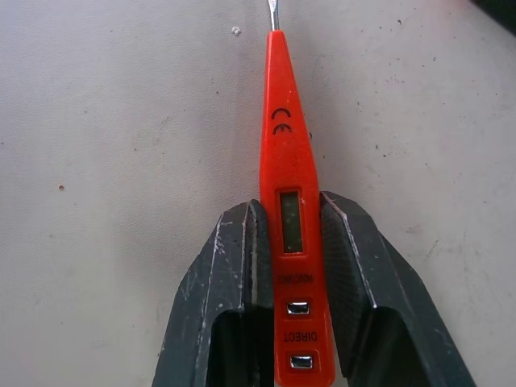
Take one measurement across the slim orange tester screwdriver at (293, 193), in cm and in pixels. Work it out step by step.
Physical span ≈ 1.7 cm
Edges: (260, 196), (318, 191)
Span in pixels = √((318 − 260)² + (196 − 191)²) = 58 px
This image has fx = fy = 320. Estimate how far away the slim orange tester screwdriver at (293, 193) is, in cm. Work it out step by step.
Distance = focal length × physical span ÷ span in pixels = 320 × 1.7 ÷ 58 = 9.4 cm
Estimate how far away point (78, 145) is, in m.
0.11
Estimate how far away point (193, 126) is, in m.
0.10
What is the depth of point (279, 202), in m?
0.09
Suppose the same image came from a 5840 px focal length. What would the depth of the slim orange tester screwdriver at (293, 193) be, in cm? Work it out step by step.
Distance = focal length × physical span ÷ span in pixels = 5840 × 1.7 ÷ 58 = 171.2 cm
